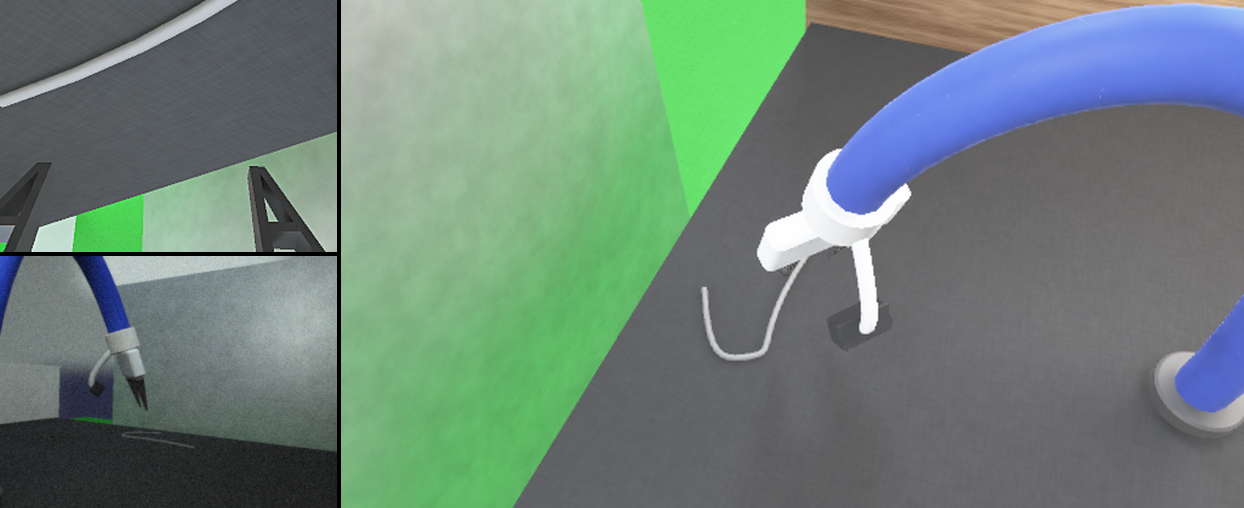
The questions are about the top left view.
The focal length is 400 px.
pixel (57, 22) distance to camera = 17.5 centimeters
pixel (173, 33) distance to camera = 17.1 centimeters
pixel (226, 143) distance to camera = 28.8 centimeters
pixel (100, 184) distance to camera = 36.3 centimeters
